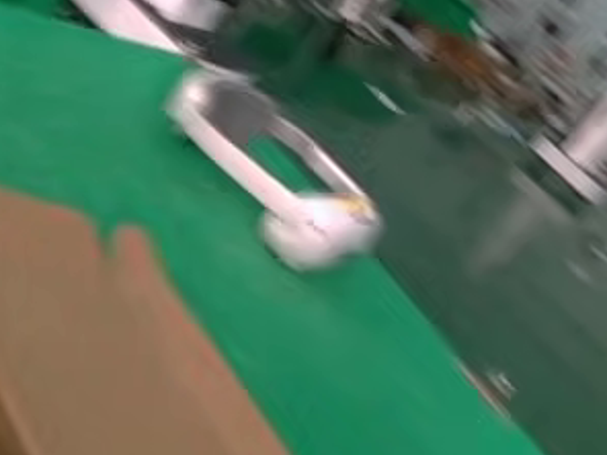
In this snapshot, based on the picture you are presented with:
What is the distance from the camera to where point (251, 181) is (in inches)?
30.62

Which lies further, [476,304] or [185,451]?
[476,304]

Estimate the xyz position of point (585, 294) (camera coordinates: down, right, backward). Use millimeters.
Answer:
(309, 1309, -3703)

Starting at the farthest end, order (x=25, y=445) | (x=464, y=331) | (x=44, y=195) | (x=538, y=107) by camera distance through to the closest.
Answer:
(x=538, y=107) > (x=464, y=331) > (x=44, y=195) > (x=25, y=445)

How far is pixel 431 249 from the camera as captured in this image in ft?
10.45

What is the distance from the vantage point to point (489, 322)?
9.579 ft

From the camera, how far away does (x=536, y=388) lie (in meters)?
2.71

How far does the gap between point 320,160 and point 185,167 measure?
0.17 meters

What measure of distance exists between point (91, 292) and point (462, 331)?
2.34m

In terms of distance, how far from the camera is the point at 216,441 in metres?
0.54

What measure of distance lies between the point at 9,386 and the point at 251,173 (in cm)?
39.0

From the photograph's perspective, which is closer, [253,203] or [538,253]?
[253,203]

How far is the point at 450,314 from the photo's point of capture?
2821 millimetres

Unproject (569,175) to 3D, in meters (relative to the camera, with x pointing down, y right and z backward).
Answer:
(-0.328, 1.664, -5.002)

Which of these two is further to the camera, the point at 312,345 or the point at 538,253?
the point at 538,253

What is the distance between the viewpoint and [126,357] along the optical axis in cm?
53.6

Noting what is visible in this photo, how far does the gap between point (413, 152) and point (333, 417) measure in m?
3.48

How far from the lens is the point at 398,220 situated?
10.627ft

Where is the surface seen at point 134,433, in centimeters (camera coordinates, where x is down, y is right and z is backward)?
(12.2, -10.0, -47.9)

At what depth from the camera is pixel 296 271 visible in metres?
0.80

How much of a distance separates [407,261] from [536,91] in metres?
3.17

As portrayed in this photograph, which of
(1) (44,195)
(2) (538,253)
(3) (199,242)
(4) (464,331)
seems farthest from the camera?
(2) (538,253)

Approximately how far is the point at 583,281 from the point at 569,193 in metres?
1.28
